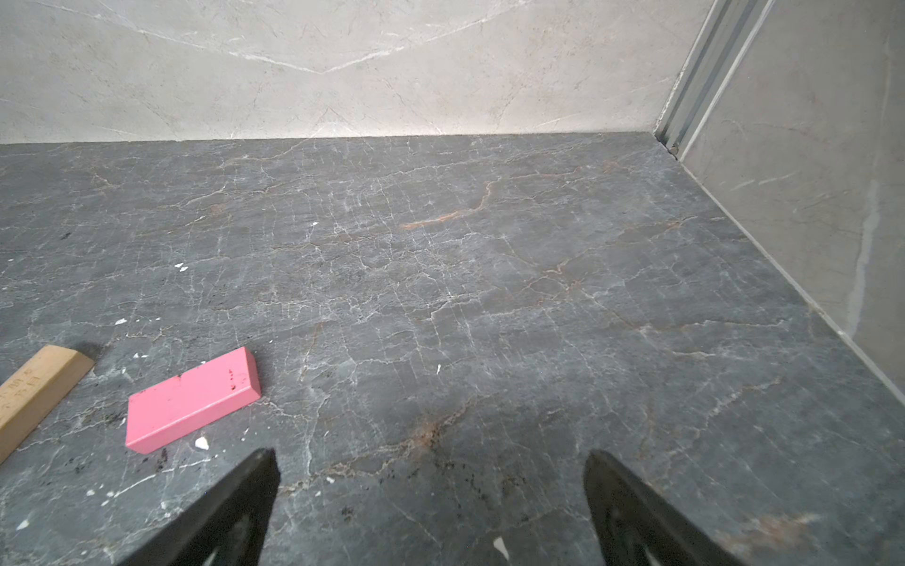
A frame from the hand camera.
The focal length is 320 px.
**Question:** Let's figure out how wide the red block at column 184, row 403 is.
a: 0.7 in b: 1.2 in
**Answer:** b

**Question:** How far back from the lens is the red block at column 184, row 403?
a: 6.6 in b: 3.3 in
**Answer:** a

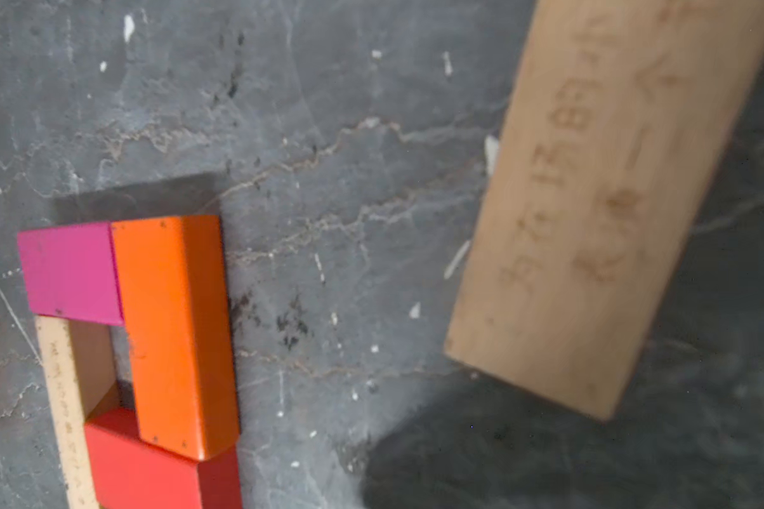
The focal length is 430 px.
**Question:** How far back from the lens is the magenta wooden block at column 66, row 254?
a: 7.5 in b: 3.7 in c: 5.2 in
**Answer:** c

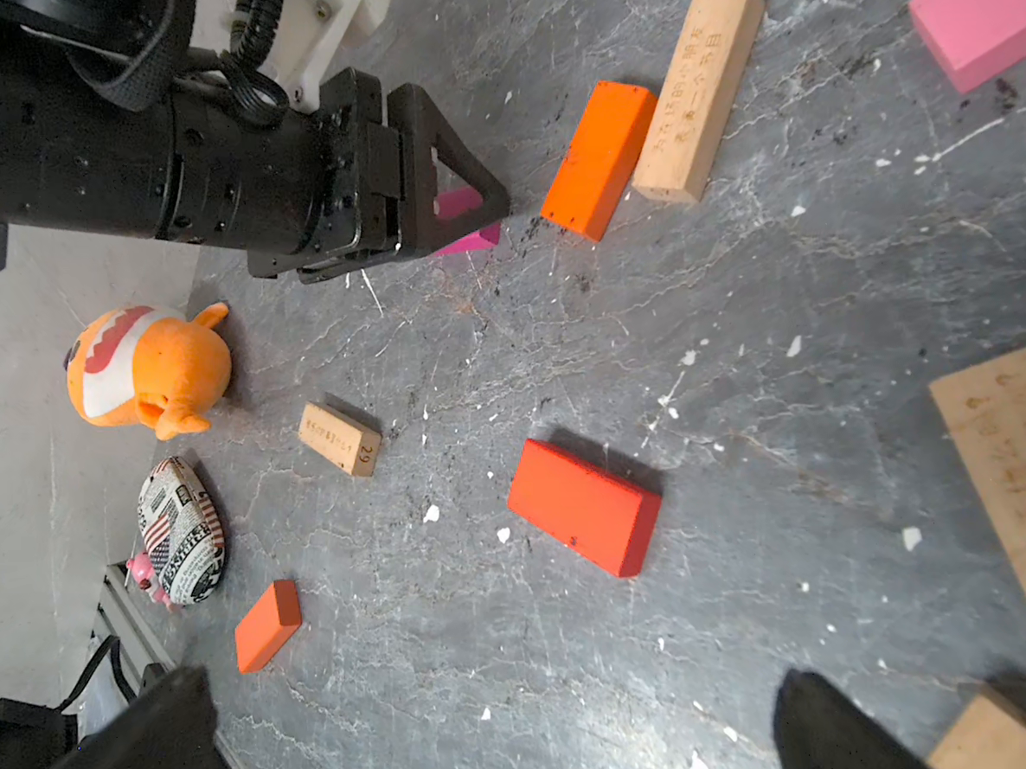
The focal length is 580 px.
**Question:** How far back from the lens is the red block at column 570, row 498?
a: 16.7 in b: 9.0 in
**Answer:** b

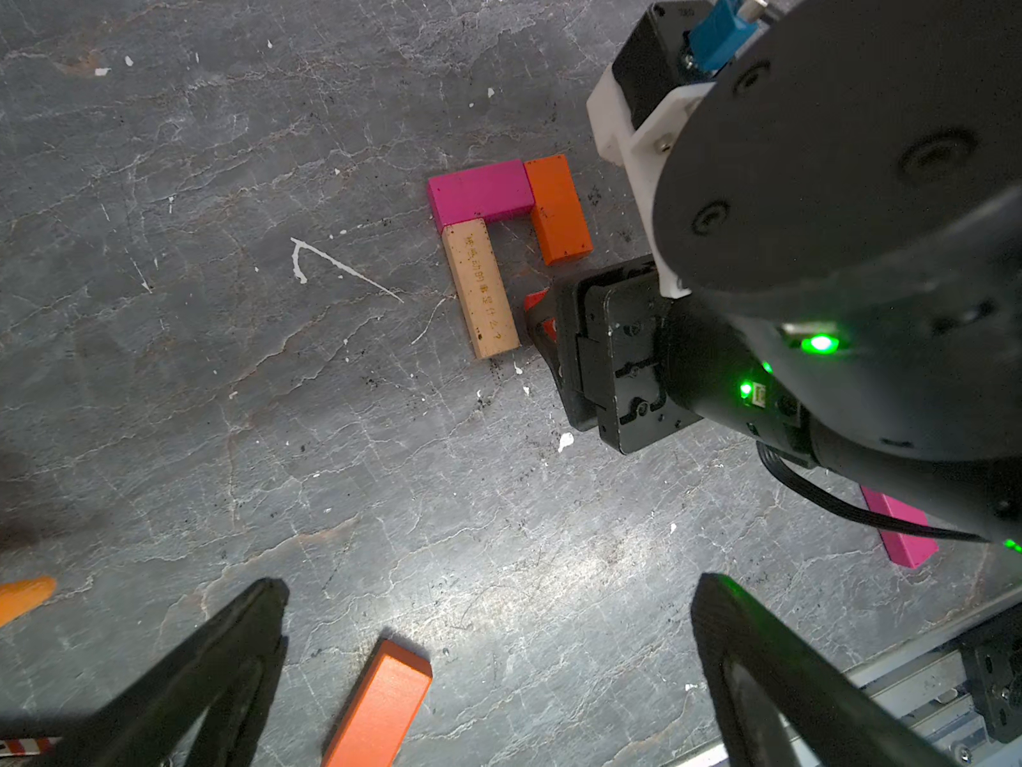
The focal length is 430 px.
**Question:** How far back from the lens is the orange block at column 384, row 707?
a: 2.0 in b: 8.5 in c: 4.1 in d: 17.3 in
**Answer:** b

